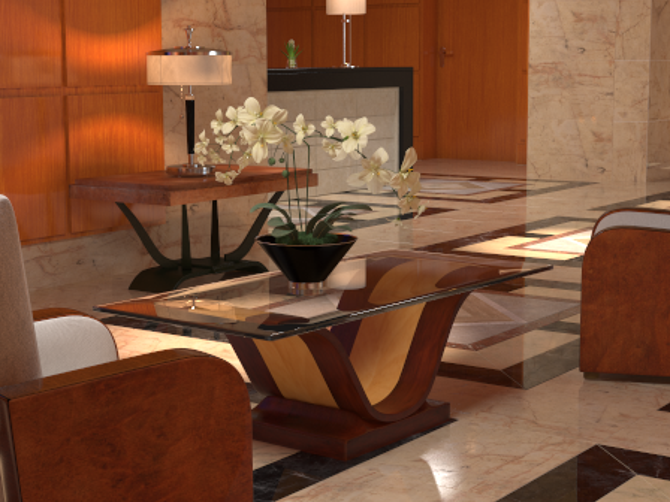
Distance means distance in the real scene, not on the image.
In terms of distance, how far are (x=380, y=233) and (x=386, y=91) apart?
366cm

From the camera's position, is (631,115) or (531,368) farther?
(631,115)

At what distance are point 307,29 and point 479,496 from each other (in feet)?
44.7

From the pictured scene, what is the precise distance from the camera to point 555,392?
493 centimetres

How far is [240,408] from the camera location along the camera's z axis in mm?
2906

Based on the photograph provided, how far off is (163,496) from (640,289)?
2.66 m

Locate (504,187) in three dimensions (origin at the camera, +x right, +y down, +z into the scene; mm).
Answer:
(1621, -608, 12719)

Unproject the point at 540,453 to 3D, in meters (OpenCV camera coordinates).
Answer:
(0.64, 0.63, 4.17)

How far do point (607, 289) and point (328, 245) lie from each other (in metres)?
1.35

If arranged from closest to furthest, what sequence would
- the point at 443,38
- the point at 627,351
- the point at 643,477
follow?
the point at 643,477, the point at 627,351, the point at 443,38

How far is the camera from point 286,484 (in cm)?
386

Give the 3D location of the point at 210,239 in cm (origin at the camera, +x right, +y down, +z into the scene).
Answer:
(-78, -7, 830)

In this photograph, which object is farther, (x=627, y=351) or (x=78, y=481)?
(x=627, y=351)

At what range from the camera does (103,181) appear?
688 cm

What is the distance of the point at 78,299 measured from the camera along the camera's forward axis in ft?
22.4

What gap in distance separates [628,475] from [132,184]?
3549 mm

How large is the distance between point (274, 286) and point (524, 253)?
433 cm

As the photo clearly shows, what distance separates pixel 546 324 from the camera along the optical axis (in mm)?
6171

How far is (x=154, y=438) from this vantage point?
2.78 m

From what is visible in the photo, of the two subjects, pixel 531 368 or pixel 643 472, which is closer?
pixel 643 472

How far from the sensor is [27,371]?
2.70m

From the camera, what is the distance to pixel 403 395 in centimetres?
443

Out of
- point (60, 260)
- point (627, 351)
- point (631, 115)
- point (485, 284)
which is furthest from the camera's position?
point (631, 115)
